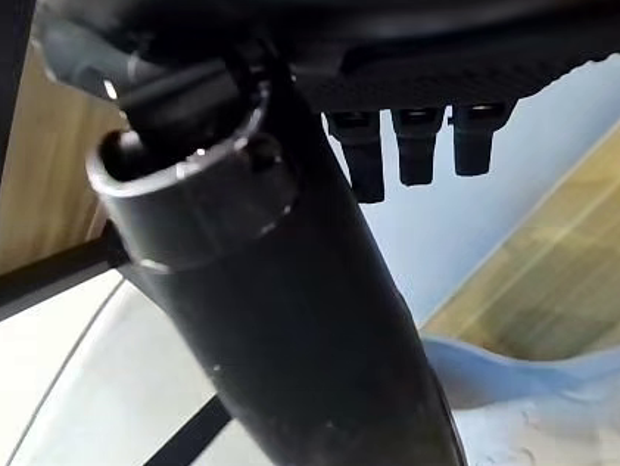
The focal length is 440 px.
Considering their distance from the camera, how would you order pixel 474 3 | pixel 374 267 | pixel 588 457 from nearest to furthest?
pixel 474 3
pixel 374 267
pixel 588 457

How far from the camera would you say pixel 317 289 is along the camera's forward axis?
6.1cm

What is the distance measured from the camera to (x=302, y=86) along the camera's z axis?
63 mm

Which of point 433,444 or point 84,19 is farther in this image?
point 433,444

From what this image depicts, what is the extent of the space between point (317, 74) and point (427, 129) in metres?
0.071

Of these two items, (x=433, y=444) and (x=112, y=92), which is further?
(x=433, y=444)

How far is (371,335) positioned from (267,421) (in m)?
0.021

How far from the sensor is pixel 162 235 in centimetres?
5.6

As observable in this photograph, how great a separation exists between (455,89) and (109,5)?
4.7 centimetres

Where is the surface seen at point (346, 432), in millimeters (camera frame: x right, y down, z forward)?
(6, 32, 73)

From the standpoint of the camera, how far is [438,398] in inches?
3.21

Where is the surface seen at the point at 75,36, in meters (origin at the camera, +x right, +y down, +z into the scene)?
(-0.027, -0.023, 0.056)

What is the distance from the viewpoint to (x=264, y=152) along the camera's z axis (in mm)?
53

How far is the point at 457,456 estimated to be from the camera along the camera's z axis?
93 millimetres

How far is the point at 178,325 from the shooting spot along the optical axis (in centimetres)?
6.5

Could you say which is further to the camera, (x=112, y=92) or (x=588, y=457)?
(x=588, y=457)

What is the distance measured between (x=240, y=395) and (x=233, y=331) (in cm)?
1.3

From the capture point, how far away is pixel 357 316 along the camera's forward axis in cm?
6.5

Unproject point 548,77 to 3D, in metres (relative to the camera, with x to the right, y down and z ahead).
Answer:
(0.035, -0.023, 0.061)

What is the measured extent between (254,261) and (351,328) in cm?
1.8

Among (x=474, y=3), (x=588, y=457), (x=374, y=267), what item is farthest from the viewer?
(x=588, y=457)

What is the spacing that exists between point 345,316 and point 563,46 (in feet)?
0.149

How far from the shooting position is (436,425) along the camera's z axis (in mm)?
81
